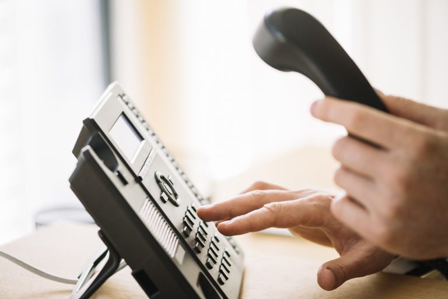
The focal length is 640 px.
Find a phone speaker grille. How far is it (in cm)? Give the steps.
Position in the image: (158, 227)
Endpoints: (143, 203), (175, 253)
Apparent size = sqrt((175 - 143)**2 + (253 - 203)**2) = 59 px
True size ~ 4.9 cm
Distance from the camera = focal length * true size / apparent size = 640 * 4.9 / 59 = 53.2 cm
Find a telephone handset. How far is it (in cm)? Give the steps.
Position in the image: (312, 56)
Endpoints: (263, 21), (387, 109)
Apparent size = sqrt((387 - 263)**2 + (109 - 21)**2) = 152 px
True size ~ 12.4 cm
Distance from the camera = focal length * true size / apparent size = 640 * 12.4 / 152 = 52.2 cm
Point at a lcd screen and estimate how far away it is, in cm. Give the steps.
Position in the image: (125, 136)
Endpoints: (118, 117), (133, 155)
Apparent size = sqrt((133 - 118)**2 + (155 - 117)**2) = 41 px
True size ~ 3.8 cm
Distance from the camera = focal length * true size / apparent size = 640 * 3.8 / 41 = 59.3 cm
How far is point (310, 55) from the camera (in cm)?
52.2
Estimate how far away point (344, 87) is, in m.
0.515
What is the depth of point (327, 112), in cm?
48.7
